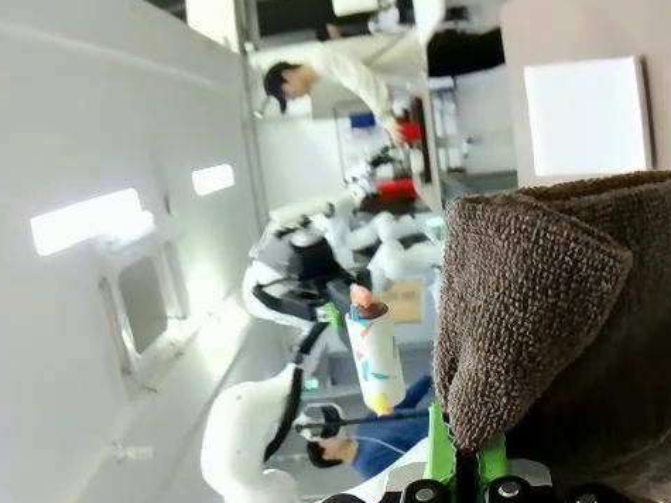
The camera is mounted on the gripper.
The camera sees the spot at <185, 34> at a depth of 4.034m.
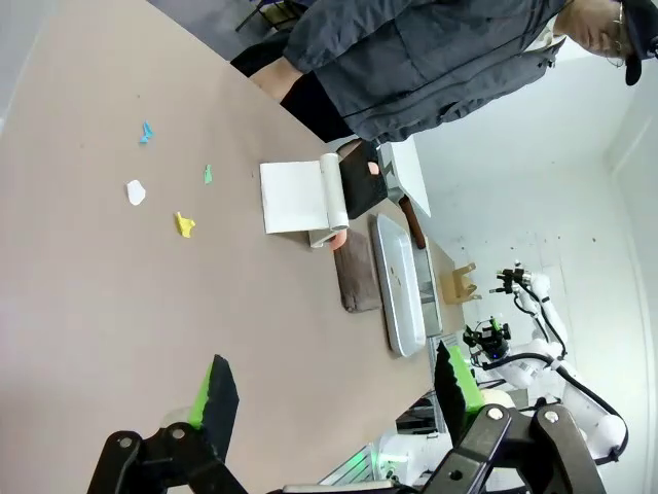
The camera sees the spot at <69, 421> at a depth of 0.200m.
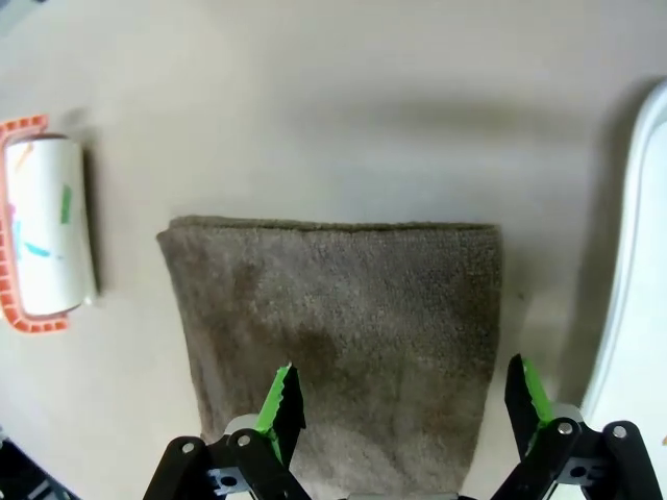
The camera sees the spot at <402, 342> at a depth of 0.156m.
